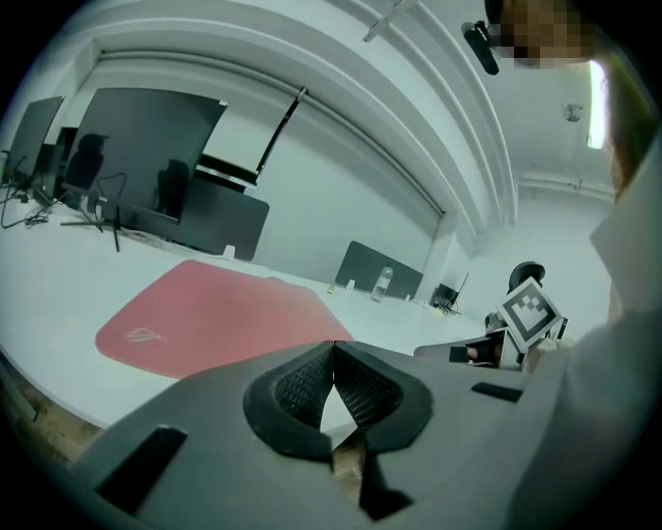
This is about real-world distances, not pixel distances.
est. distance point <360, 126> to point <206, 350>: 53.3 inches
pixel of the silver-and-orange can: silver-and-orange can not found
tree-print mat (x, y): tree-print mat not visible
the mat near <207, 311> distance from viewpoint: 9.3 inches
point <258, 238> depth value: 22.4 inches
